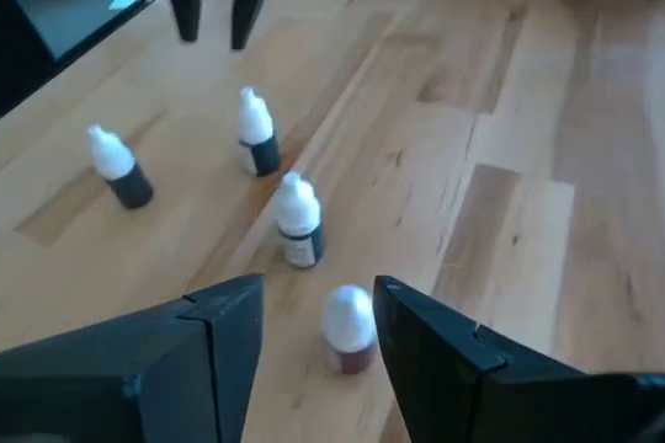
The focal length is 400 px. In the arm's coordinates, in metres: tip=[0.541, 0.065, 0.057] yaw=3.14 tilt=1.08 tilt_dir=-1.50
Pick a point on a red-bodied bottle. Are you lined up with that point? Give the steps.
Red-bodied bottle: at (351, 326)
Spot straight below the gripper: (330, 337)
Offset right in the image ≈ 0.007 m
Offset up in the image ≈ 0.002 m
Image right, in the arm's axes = (cos(yaw), sin(yaw)) = (cos(3.14), sin(3.14)) = (-1.000, 0.002)
Image up, in the arm's axes = (-sin(yaw), cos(yaw)) = (-0.002, -1.000)
Move = offset right × image right + offset up × image up = 0.007 × (-1.000, 0.002) + 0.002 × (-0.002, -1.000) = (-0.007, -0.002) m
Target = tip + move = (0.541, 0.065) + (-0.007, -0.002) = (0.534, 0.063) m
Distance to move = √((-0.007)² + (-0.002)²) = 0.007 m
Lined up (within 0.02 m)? 0.007 < 0.02, so yes
